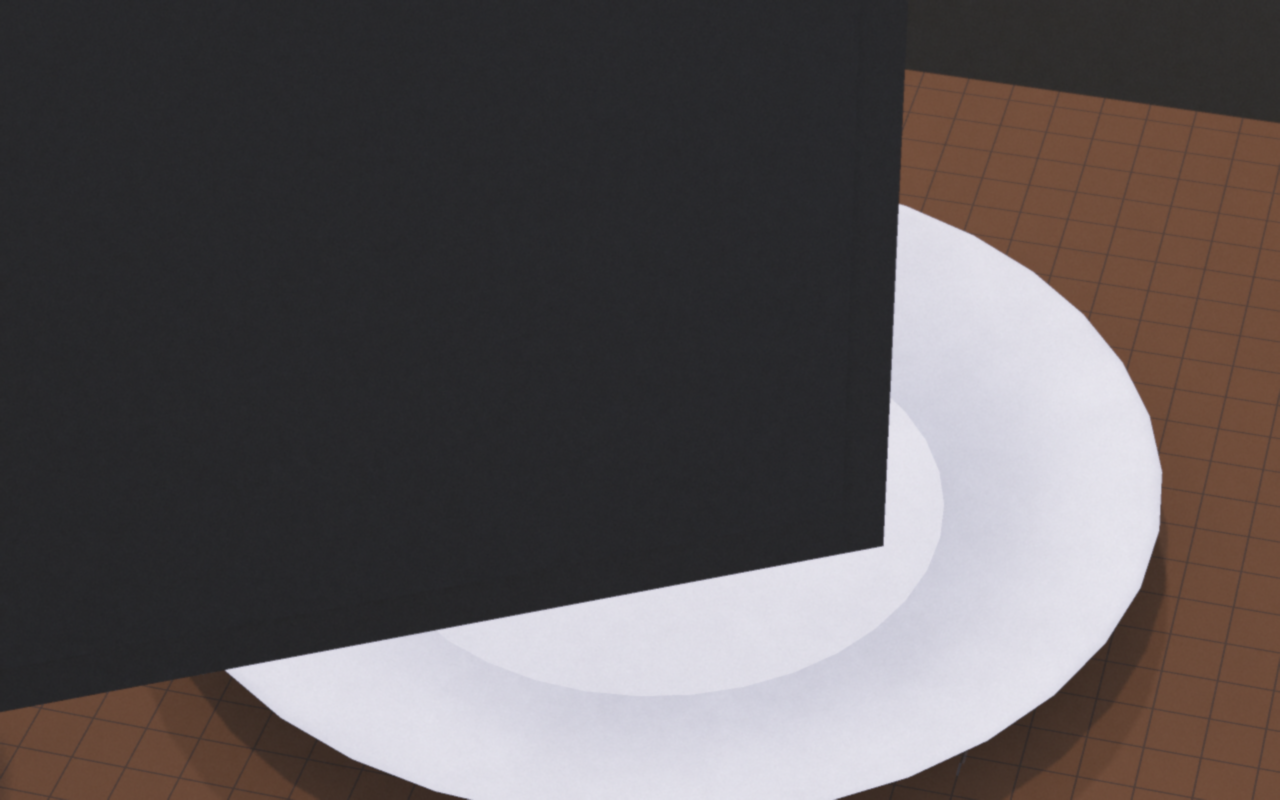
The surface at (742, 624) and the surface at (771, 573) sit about 2.0 cm from each other.
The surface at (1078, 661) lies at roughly 86.1 cm from the camera.
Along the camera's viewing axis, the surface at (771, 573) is 90.6 cm out.
